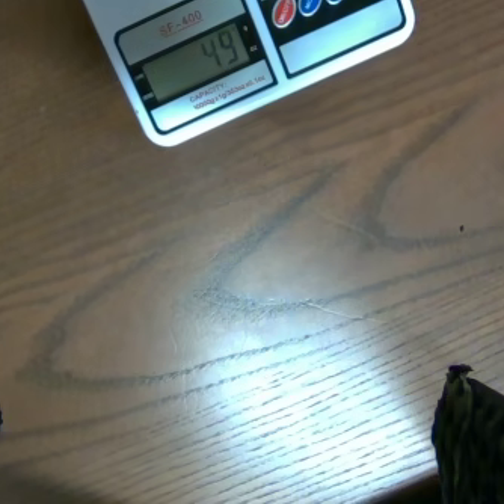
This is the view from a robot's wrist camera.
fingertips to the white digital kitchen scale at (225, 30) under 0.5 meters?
Yes
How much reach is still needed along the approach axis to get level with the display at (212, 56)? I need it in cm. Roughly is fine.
About 19 centimeters
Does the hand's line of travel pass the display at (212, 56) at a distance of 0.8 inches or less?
No
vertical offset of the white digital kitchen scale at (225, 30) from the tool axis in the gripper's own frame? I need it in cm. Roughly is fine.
Up: 6 centimeters
